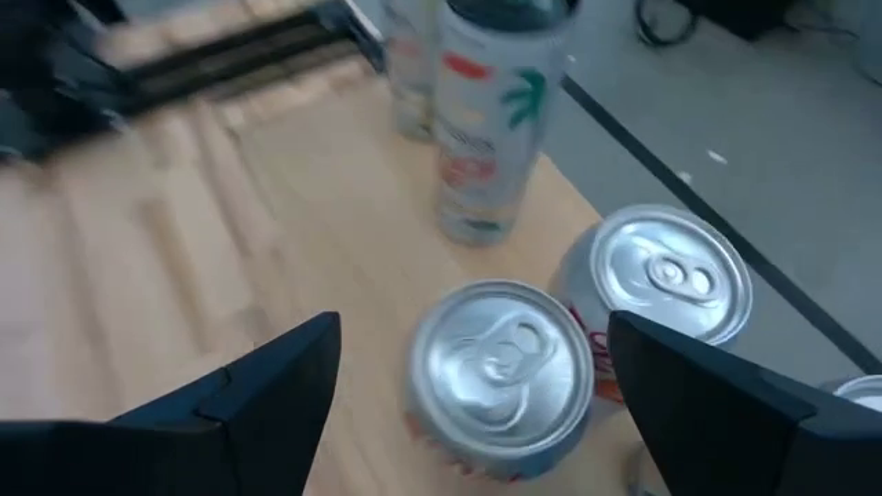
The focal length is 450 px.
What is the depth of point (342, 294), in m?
0.28
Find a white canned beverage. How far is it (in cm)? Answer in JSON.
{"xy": [500, 48], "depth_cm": 16.7}
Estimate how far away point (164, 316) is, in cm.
42.3
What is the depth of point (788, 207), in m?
1.55
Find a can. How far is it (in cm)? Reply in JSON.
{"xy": [500, 380], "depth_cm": 13.5}
